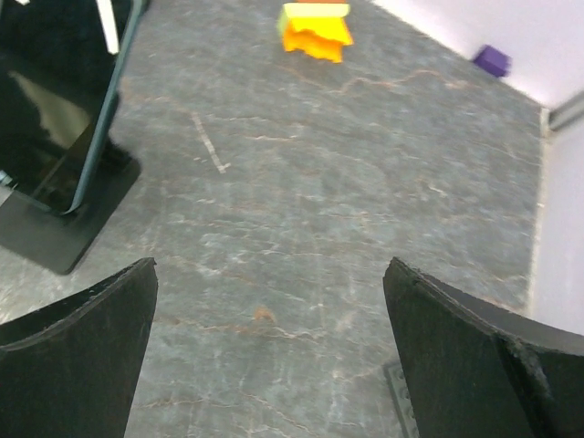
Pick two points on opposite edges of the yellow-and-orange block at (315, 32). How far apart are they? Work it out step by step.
Real size ≈ 7.5 cm
Edges: (281, 33), (349, 32)
Size in the image = √((349 − 281)² + (33 − 32)²) = 68 px
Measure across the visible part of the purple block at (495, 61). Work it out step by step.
Real size ≈ 4.6 cm
Edges: (479, 52), (508, 70)
Size in the image = √((508 − 479)² + (70 − 52)²) = 34 px
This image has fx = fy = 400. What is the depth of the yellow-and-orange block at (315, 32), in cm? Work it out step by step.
Distance from the camera = focal length × real size ÷ size in the image = 400 × 7.5 ÷ 68 = 44.1 cm
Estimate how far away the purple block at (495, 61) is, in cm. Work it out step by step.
Distance from the camera = focal length × real size ÷ size in the image = 400 × 4.6 ÷ 34 = 54.1 cm
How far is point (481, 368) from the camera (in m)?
0.080
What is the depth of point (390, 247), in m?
0.392
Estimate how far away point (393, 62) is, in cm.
48.9
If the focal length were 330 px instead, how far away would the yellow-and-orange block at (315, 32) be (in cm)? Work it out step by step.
Distance from the camera = focal length × real size ÷ size in the image = 330 × 7.5 ÷ 68 = 36.4 cm
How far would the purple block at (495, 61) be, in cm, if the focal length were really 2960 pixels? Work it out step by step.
Distance from the camera = focal length × real size ÷ size in the image = 2960 × 4.6 ÷ 34 = 400.5 cm
